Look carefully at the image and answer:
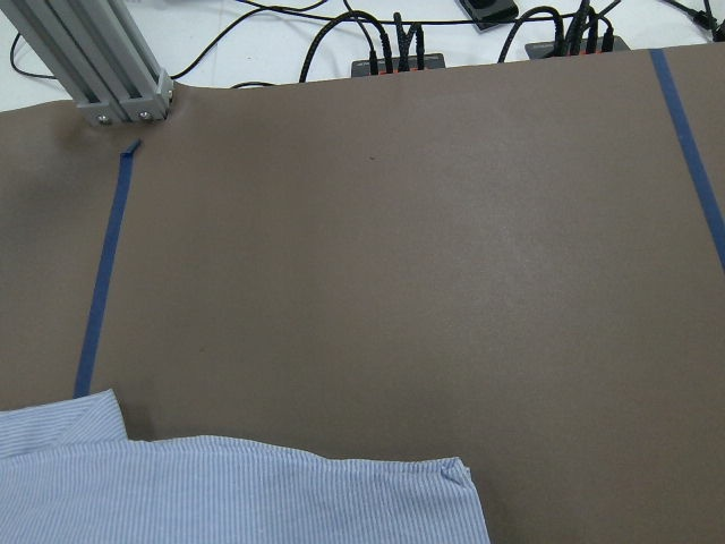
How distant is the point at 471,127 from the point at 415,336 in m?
0.164

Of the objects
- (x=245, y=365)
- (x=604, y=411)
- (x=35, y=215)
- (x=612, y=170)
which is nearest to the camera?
(x=604, y=411)

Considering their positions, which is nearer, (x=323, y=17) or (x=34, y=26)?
(x=34, y=26)

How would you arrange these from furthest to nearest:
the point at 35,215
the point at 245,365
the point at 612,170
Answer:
the point at 35,215, the point at 612,170, the point at 245,365

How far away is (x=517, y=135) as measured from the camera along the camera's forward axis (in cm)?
37.2

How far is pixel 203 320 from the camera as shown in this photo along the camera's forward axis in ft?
1.093

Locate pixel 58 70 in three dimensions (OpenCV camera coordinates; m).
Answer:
(-0.211, -0.138, 0.360)

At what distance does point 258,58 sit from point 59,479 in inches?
17.80

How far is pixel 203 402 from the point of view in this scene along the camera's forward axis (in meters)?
0.310

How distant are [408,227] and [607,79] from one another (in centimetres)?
19.1

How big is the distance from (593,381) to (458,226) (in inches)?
4.88

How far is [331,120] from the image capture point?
39.4cm

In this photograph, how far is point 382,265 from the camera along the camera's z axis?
338 mm

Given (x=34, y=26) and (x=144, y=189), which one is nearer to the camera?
(x=34, y=26)

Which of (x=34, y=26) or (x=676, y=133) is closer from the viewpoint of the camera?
(x=34, y=26)

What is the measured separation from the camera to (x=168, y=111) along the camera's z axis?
40.7 centimetres

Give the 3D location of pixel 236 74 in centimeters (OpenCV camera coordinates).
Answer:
(-13.8, -21.3, 56.8)

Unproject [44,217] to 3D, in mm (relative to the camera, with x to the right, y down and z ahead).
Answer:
(-232, -39, 381)

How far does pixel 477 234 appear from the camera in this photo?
34.1cm

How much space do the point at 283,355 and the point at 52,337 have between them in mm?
154

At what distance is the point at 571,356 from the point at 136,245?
29.1 centimetres

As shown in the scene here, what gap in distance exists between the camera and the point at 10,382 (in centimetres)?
32.7

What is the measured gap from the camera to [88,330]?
1.108 feet
